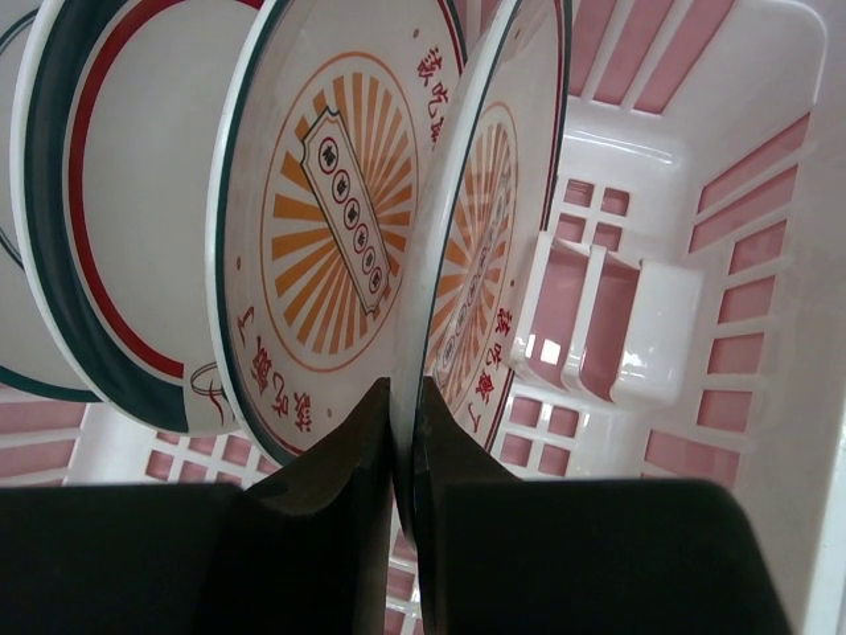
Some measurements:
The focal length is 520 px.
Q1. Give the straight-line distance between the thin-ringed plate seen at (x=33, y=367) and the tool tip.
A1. 13 cm.

